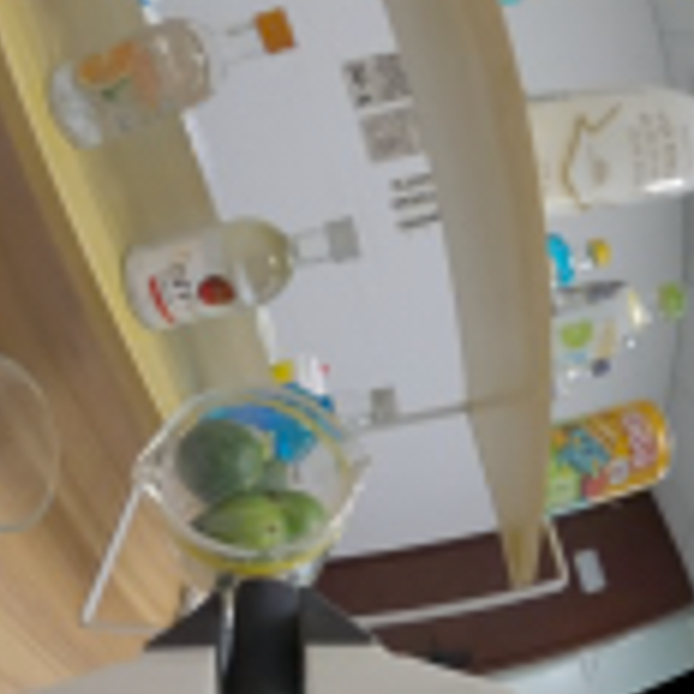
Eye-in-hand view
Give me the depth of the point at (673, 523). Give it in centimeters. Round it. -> around 264 centimeters
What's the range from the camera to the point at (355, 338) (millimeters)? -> around 2308 millimeters
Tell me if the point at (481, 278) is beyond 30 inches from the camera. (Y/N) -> N
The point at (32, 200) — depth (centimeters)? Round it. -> around 37 centimeters
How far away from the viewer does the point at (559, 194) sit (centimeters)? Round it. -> around 19 centimeters
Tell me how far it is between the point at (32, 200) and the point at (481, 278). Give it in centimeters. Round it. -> around 36 centimeters
